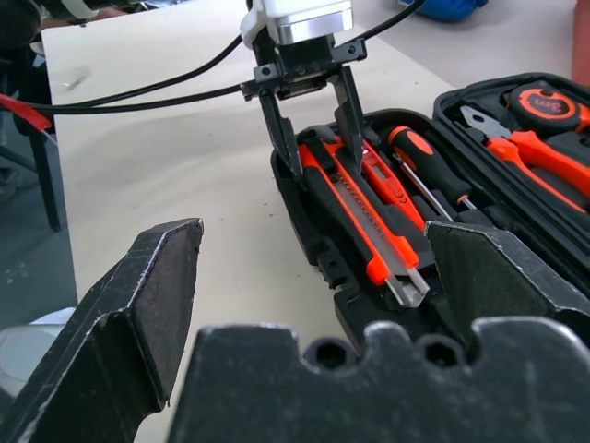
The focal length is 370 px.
gripper aperture needed for the screwdriver handle at (420, 156)? No need to be exact. Write numbers in words.

two centimetres

how far away is the screwdriver handle at (420, 156) from the camera in this shot
No need to be exact. Write numbers in words.

twenty-eight centimetres

